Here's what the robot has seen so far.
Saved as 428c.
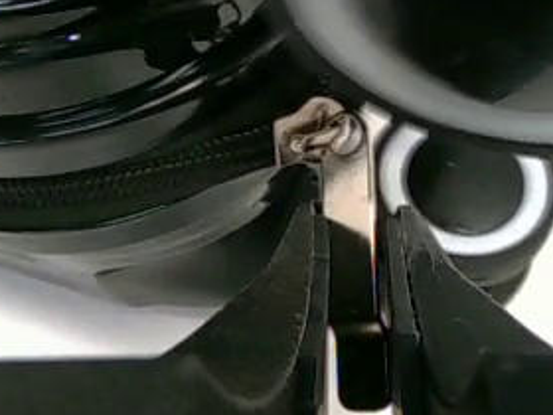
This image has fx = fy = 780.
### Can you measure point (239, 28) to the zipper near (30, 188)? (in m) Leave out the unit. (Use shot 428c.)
0.060

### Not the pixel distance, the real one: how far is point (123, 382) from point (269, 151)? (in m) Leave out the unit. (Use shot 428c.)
0.122

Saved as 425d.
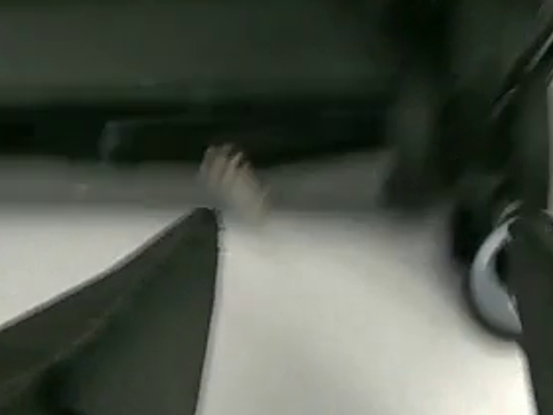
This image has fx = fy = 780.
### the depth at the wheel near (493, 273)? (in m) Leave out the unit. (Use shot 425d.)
0.362

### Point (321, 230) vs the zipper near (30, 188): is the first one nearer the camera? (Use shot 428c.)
yes

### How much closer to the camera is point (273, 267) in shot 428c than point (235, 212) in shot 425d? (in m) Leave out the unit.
0.323

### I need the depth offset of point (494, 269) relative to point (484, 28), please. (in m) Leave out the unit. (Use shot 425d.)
0.128

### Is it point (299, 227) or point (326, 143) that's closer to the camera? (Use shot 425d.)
point (326, 143)

